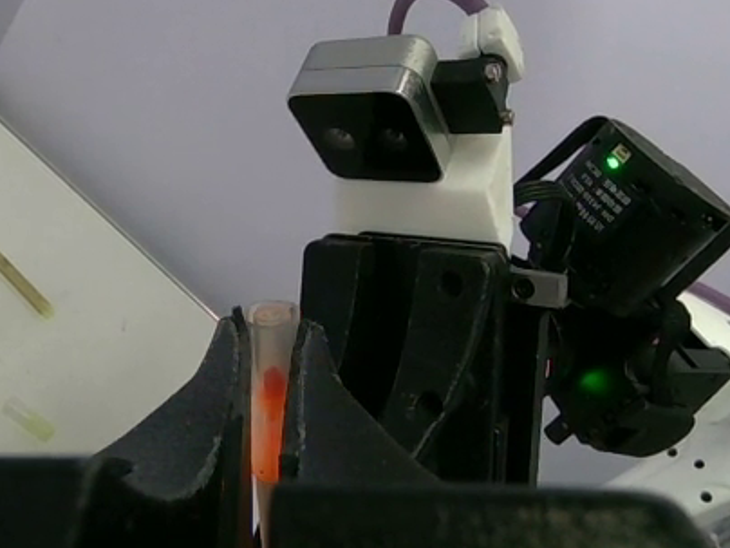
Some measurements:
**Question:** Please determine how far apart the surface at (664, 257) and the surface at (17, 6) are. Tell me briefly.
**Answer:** About 81.8 cm.

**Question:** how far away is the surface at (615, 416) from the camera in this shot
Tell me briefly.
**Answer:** 30.8 cm from the camera.

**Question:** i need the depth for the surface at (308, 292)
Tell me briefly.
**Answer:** 21.4 cm from the camera.

